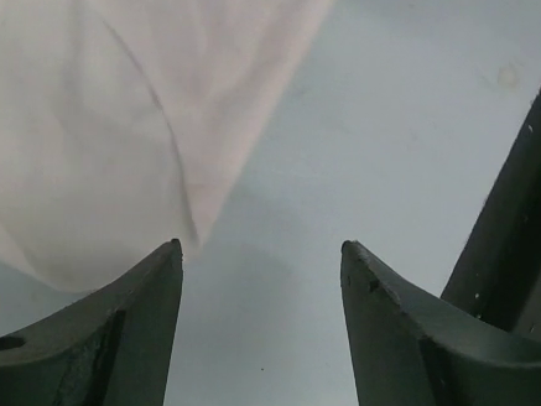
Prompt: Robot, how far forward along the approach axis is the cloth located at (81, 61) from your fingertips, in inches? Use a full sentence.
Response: Along the tool axis, the cloth located at (81, 61) sits beyond the tool tip by 3 in.

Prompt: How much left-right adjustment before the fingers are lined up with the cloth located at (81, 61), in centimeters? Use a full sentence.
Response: Compared with the fingertips, the cloth located at (81, 61) sits off to the side by 7 cm to the left.

